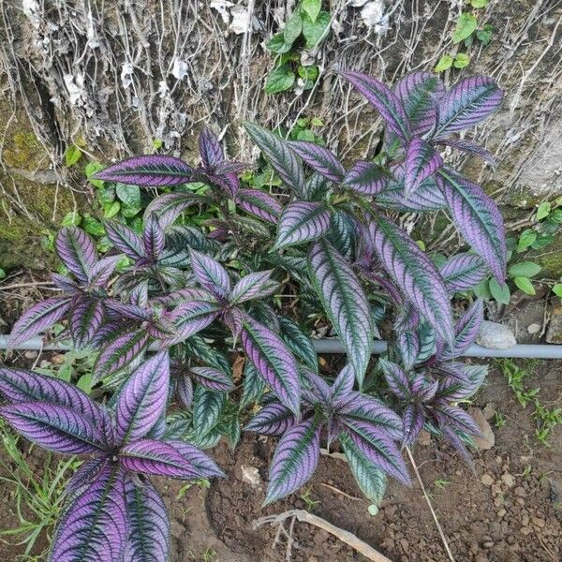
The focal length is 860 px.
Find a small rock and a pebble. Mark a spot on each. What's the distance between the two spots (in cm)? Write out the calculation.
Small rock: pixel (483, 429), depth ≈ 119.7 cm
Pebble: pixel (495, 336), depth ≈ 122.7 cm
Gap in the image plane ≈ 13.0 cm
Depth gap = 122.7 - 119.7 = 3.0 cm
Distance = sqrt(gap in the image plane^2 + depth gap^2) = sqrt(13.0^2 + 3.0^2) = 13.3 cm
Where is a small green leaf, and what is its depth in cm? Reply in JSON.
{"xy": [316, 28], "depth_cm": 99.4}
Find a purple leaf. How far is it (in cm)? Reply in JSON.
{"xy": [342, 303], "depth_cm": 84.4}
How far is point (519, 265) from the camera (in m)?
1.238
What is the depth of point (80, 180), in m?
1.173
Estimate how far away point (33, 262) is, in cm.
127.1
